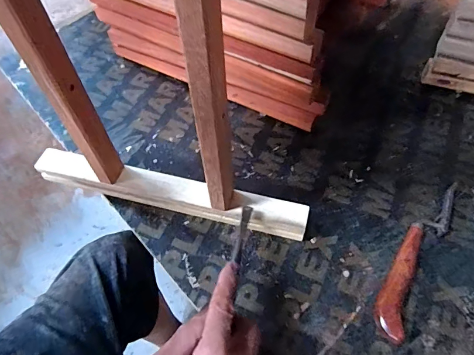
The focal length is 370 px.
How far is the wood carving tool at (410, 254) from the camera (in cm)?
39.2
